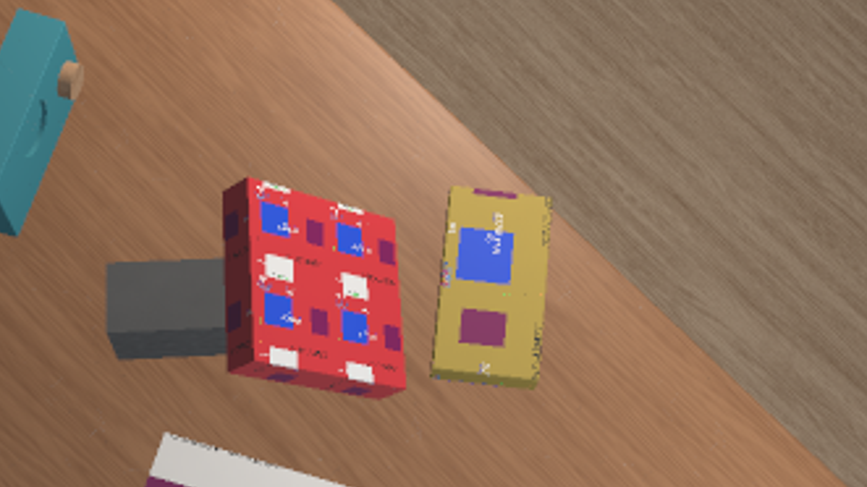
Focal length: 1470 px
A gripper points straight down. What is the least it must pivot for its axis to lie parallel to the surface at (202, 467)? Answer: about 90 deg
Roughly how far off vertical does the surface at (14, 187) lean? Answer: about 0 deg
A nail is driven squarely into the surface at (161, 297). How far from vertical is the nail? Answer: about 0 deg
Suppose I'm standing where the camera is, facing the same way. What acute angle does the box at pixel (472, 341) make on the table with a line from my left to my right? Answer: about 84 deg
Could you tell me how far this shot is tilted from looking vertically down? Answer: about 23 deg
